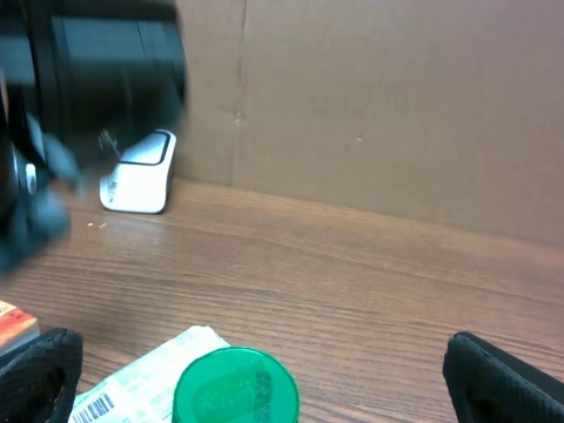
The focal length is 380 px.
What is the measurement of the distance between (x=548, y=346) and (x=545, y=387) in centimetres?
40.9

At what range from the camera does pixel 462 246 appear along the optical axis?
1.856 feet

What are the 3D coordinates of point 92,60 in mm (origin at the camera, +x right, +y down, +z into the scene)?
(-73, -58, 142)

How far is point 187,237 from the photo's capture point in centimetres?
48.5

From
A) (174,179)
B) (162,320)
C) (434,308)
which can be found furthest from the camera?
(174,179)

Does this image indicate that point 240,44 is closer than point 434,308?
No

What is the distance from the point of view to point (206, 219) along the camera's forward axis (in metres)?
0.538

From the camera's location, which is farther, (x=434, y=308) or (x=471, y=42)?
(x=471, y=42)

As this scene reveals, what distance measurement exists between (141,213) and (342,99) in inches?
13.25

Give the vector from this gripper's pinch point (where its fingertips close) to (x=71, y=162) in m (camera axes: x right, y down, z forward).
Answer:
(-0.086, -0.055, 0.064)

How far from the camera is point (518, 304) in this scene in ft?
1.477

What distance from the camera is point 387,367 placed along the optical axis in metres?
0.338

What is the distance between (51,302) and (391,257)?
1.306ft

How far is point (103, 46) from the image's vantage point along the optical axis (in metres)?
0.144

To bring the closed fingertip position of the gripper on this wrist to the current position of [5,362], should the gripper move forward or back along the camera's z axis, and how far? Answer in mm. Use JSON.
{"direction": "back", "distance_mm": 25}

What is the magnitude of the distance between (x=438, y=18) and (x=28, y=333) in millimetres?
587

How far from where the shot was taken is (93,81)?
0.143 metres

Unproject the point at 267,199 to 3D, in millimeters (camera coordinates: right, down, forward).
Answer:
(-25, -20, 629)

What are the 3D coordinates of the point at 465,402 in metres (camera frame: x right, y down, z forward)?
(0.041, 0.043, 0.087)

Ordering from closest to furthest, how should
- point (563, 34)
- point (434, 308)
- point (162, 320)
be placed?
point (162, 320) → point (434, 308) → point (563, 34)

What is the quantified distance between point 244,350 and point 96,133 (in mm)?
142

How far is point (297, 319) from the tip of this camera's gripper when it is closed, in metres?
0.293

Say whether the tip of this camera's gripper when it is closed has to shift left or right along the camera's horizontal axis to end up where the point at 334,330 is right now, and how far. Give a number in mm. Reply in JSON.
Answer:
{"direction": "right", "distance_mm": 55}

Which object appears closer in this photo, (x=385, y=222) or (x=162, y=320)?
(x=162, y=320)

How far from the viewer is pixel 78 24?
13.9 cm

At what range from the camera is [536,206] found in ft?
1.951

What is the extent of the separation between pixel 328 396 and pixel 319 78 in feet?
1.420
